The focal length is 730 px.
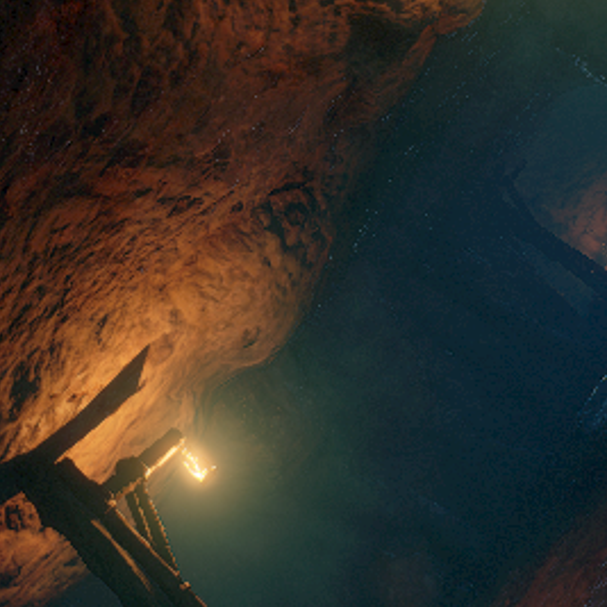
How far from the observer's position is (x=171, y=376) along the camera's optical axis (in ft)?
32.2

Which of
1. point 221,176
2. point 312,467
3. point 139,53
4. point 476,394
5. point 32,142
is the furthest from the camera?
point 476,394

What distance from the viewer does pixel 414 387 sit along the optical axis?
14.7m

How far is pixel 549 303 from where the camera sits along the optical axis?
58.8 feet

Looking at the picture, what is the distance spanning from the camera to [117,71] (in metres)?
5.06

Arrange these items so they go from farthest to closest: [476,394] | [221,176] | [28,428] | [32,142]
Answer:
[476,394], [221,176], [28,428], [32,142]

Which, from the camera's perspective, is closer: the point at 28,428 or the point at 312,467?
the point at 28,428

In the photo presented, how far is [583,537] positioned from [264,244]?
4995 mm

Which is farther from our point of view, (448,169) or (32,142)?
(448,169)

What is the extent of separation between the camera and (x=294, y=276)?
399 inches

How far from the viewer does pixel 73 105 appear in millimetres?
4929

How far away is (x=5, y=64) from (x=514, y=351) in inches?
524

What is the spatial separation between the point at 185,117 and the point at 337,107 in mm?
2448

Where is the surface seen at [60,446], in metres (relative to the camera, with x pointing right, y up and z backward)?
(-2.50, -1.41, -7.54)

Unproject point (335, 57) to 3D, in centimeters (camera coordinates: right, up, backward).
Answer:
(31, 255, -723)

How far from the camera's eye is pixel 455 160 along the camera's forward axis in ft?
48.2

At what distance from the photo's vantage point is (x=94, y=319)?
7056 millimetres

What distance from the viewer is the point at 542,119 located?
1912 centimetres

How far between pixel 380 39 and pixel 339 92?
0.72m

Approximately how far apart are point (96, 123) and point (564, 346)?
41.7 ft

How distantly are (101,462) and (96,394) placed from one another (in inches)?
70.1

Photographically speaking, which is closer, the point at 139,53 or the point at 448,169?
the point at 139,53

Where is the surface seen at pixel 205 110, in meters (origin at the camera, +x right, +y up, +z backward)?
(-0.89, 1.76, -6.33)
